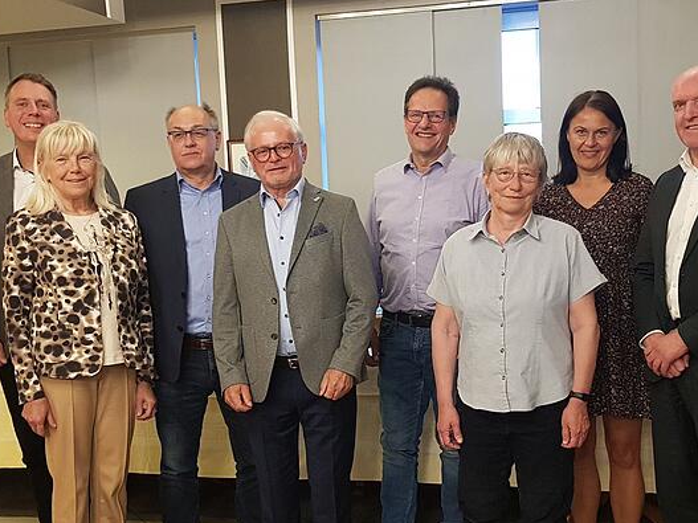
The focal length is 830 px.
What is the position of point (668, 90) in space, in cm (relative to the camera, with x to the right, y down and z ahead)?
(210, -113, 563)

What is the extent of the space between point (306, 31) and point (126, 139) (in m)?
1.60

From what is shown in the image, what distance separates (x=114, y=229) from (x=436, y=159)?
4.05 feet

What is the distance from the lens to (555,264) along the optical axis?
2.50 meters

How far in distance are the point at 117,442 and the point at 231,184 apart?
0.99m

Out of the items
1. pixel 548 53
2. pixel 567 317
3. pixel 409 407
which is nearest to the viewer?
pixel 567 317

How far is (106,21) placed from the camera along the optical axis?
570 cm

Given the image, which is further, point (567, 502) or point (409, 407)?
point (409, 407)

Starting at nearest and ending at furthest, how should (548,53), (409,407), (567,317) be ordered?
(567,317), (409,407), (548,53)

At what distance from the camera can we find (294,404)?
2.69 metres

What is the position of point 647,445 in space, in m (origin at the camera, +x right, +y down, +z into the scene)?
(1.20, 0.74, 3.43)

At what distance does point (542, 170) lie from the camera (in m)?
2.52

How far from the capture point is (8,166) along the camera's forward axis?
3.10 m

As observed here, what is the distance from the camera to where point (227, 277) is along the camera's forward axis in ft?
8.86

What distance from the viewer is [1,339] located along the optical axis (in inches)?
120

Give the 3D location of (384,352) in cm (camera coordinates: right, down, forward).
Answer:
(13, 35, 316)

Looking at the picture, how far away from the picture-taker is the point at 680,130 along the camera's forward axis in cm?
267

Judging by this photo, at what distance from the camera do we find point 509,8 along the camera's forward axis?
5.81m

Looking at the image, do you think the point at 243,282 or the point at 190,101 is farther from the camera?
the point at 190,101

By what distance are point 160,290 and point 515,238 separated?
1210mm

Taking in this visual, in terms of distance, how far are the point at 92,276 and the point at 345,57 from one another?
3.82 m

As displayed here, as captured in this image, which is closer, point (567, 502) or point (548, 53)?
point (567, 502)

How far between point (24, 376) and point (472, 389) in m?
1.40
